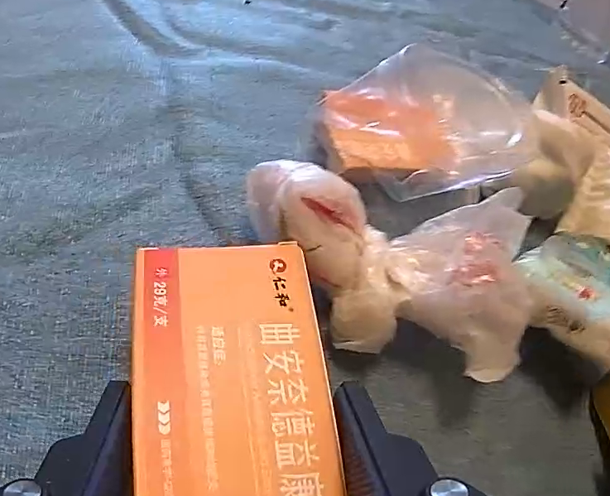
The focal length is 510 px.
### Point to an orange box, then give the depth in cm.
x=414, y=126, 21.6 cm

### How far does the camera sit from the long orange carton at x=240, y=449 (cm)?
Roughly 9.6 cm from the viewpoint.

